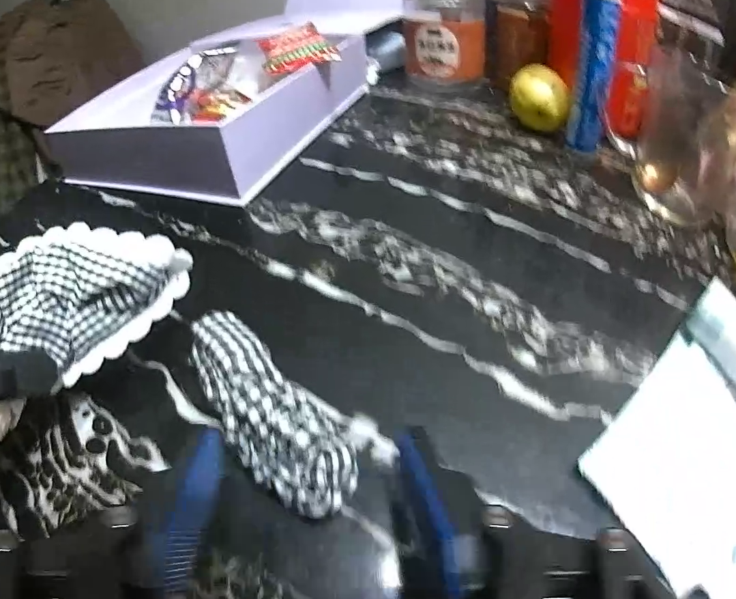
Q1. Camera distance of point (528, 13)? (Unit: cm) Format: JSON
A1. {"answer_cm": 30.8}

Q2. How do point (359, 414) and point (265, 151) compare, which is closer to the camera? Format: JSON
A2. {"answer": "point (359, 414)"}

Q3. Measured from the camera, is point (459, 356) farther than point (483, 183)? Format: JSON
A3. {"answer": false}

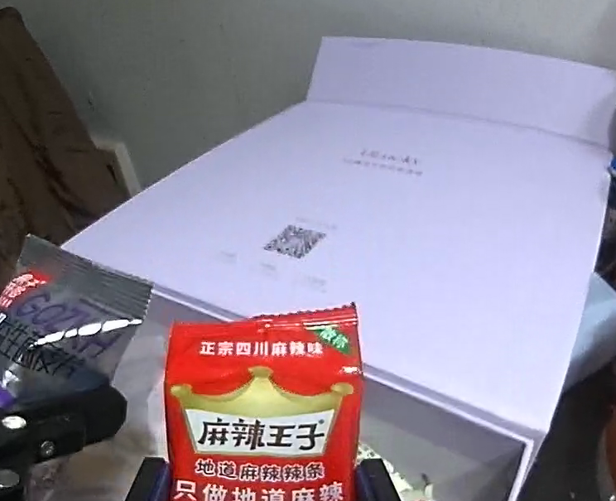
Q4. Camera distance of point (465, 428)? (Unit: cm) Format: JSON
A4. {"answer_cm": 13.3}

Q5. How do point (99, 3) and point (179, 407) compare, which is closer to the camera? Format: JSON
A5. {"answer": "point (179, 407)"}

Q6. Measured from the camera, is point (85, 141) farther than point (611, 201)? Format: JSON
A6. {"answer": true}

